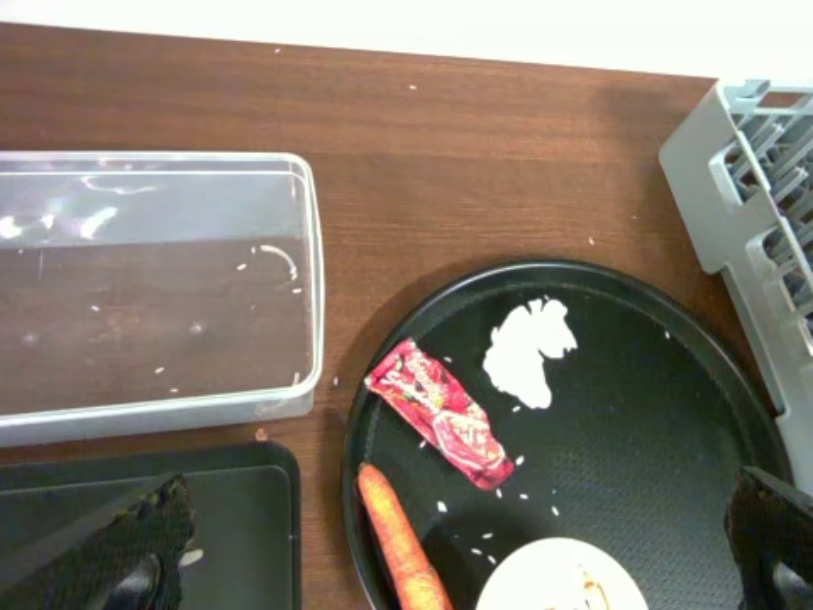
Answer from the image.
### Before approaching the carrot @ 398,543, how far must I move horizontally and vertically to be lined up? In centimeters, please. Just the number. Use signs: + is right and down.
-4.5, 23.5

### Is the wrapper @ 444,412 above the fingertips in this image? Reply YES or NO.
YES.

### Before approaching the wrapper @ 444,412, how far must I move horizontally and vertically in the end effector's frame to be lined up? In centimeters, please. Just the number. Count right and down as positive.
-1.6, 18.7

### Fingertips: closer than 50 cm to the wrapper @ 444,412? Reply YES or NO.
YES.

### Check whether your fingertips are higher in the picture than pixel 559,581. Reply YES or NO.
YES.

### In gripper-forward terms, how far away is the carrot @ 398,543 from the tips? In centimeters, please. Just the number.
19.3

